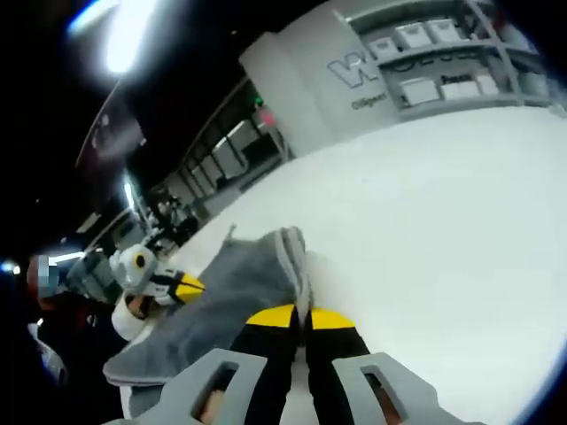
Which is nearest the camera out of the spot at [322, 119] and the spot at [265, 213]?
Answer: spot at [265, 213]
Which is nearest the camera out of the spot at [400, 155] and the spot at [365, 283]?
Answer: spot at [365, 283]
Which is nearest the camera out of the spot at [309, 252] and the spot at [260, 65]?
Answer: spot at [309, 252]
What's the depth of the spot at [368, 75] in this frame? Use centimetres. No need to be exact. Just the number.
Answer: 168
